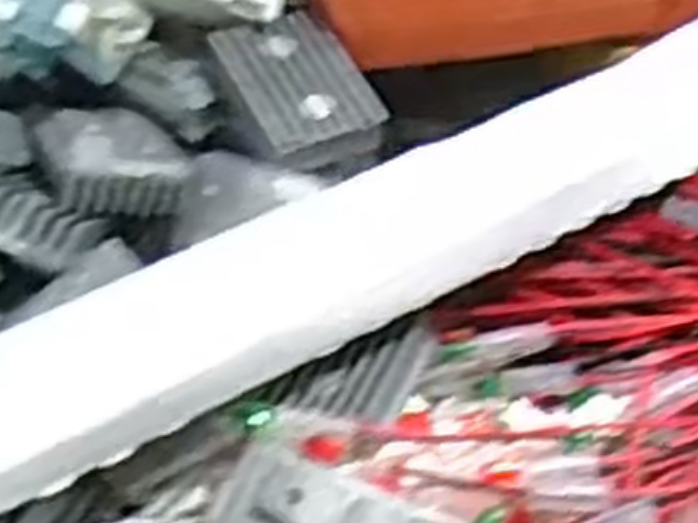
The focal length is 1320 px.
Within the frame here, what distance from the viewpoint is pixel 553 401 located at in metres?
0.323

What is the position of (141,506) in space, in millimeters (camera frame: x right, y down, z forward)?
(-47, 57, 320)

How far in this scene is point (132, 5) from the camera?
35.5 centimetres

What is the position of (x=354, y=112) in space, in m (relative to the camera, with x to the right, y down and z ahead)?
(0.002, -0.040, 0.362)

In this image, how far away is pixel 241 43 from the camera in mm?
369

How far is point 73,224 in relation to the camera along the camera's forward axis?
338 mm

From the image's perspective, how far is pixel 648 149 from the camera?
35.4 centimetres

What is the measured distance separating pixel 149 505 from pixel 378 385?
2.30 inches

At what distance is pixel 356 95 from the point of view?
365 mm

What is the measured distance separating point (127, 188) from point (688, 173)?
0.486ft

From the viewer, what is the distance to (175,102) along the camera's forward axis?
1.235ft

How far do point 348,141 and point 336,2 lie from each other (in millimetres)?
41

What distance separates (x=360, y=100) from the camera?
36.4 centimetres

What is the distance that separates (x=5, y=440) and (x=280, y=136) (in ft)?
0.369

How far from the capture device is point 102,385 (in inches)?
11.51

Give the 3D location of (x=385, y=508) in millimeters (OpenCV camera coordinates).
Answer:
(8, 54, 292)
